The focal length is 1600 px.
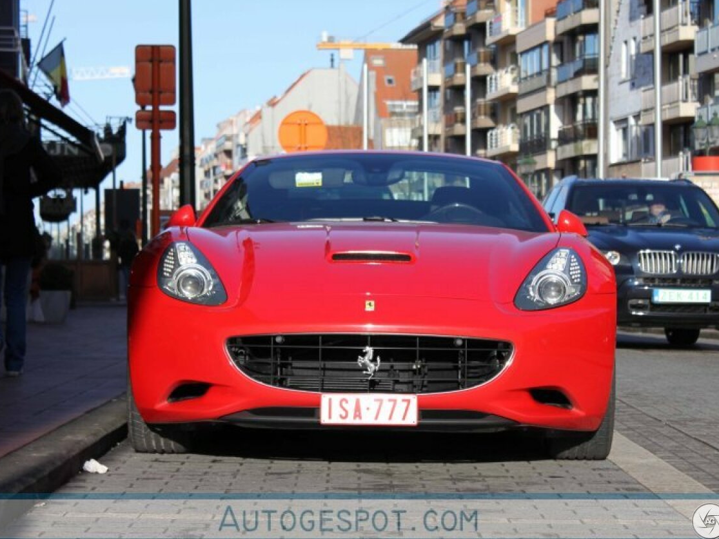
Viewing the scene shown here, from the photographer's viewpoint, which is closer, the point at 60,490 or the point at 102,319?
the point at 60,490

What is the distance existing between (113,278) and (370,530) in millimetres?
34679

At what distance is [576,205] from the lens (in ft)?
55.7

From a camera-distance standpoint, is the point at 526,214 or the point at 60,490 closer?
the point at 60,490

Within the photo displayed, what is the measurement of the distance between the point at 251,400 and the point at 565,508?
1.38 meters

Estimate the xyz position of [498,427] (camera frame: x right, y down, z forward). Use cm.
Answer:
(56, 64, 649)

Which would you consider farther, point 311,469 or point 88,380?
point 88,380

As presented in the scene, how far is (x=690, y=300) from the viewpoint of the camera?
1506cm

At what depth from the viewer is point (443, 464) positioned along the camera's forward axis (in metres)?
6.91

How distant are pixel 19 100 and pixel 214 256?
443 cm

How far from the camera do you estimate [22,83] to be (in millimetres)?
31202

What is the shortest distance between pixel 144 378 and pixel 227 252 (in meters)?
0.66

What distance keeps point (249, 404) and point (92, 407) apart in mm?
2022

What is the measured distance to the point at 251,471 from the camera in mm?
6645

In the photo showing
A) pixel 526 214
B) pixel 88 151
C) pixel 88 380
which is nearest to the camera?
pixel 526 214

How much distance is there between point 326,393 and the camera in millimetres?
6380

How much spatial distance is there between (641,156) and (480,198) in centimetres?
6243

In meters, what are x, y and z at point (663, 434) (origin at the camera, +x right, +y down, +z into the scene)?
(1.55, 0.84, 8.16)

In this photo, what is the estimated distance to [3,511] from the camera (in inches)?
211

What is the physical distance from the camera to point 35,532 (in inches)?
204

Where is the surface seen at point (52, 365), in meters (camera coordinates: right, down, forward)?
(-2.29, 0.72, 11.98)

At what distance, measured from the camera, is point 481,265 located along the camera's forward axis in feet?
22.3

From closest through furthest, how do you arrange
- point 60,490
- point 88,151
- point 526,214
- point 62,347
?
1. point 60,490
2. point 526,214
3. point 62,347
4. point 88,151
